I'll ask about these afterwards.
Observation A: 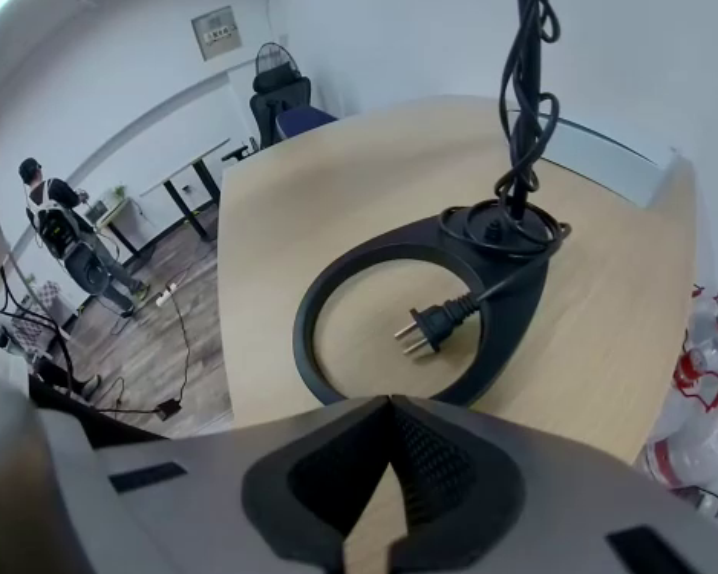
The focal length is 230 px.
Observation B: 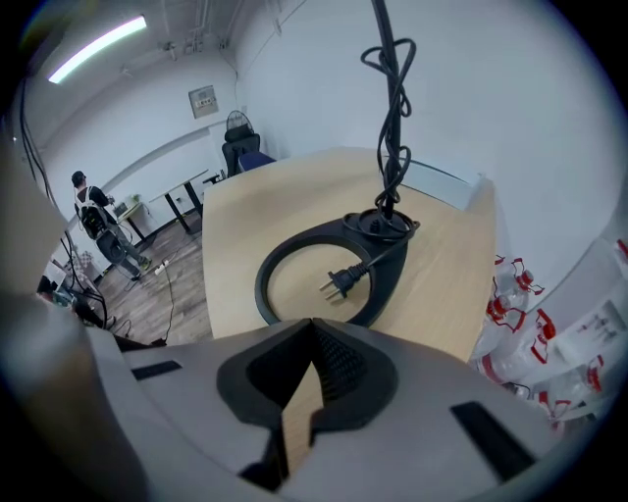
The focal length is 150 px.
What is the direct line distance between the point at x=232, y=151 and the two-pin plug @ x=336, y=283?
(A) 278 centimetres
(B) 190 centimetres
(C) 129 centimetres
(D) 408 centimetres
B

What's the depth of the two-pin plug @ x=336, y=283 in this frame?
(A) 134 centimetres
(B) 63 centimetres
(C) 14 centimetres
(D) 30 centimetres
C

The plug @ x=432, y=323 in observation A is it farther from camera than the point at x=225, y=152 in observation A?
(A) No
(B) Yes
A

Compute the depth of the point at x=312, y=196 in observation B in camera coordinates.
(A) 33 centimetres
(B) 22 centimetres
A

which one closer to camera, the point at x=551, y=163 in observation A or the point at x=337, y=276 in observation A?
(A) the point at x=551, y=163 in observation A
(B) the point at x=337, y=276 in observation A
B

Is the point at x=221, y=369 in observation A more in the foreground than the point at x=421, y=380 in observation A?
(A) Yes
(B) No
B

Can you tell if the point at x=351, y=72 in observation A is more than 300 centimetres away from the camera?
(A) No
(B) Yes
A

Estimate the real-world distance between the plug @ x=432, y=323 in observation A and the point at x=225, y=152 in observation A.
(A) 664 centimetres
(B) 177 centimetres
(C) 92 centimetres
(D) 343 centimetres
D

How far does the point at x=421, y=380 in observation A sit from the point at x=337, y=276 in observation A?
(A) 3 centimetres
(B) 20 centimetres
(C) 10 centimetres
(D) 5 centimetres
C

